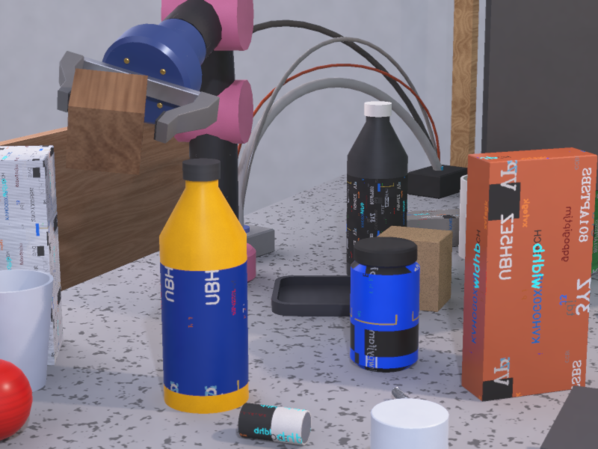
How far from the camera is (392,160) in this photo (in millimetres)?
1322

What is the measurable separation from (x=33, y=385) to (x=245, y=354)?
0.184 metres

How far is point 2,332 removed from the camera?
1.000m

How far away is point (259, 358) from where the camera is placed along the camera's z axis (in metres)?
1.105

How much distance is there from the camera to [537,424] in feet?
3.131

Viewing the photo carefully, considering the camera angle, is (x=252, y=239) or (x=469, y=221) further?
(x=252, y=239)

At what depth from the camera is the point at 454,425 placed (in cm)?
95.4

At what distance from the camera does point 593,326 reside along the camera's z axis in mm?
1192

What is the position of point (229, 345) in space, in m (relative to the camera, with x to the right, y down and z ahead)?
(-0.055, 0.096, 0.973)

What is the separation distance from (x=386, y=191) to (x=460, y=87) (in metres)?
2.510

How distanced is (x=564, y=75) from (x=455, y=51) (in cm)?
275.3

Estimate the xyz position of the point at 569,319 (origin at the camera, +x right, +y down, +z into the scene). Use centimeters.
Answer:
(22.3, 7.8, 101.0)

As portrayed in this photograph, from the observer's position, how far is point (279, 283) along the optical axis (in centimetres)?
130.2

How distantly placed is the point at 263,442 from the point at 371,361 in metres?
0.173

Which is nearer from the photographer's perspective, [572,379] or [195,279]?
[195,279]

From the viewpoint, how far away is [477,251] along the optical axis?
0.988m

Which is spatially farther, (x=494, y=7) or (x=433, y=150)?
(x=433, y=150)
